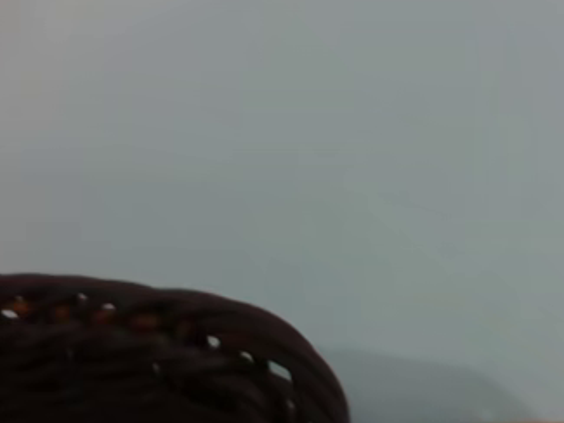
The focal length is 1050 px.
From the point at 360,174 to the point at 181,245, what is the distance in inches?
2.48

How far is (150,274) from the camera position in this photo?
34.3 centimetres

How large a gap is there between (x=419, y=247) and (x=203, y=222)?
0.076 m

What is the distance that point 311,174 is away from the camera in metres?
0.343

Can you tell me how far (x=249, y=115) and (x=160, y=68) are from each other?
5.1 cm

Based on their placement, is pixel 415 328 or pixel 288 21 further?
pixel 288 21

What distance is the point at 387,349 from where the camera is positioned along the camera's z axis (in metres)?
0.293

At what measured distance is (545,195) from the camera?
30.4 centimetres

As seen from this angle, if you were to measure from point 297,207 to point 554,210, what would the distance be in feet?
0.272

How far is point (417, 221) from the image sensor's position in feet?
1.037

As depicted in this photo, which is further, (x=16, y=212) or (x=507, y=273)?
(x=16, y=212)

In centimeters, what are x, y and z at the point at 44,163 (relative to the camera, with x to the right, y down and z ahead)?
(-8.6, -1.7, 39.4)

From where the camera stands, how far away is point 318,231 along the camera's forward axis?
32.8cm

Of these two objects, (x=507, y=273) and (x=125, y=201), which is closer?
(x=507, y=273)

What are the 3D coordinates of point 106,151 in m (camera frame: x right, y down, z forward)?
(-0.062, -0.021, 0.386)

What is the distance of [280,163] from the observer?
0.351 meters

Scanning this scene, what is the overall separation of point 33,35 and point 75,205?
0.332 ft

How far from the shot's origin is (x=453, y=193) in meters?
0.317

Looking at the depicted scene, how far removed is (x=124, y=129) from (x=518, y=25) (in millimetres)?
145

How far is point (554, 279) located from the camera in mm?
286

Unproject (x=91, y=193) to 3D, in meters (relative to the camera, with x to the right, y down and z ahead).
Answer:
(-0.066, -0.006, 0.376)
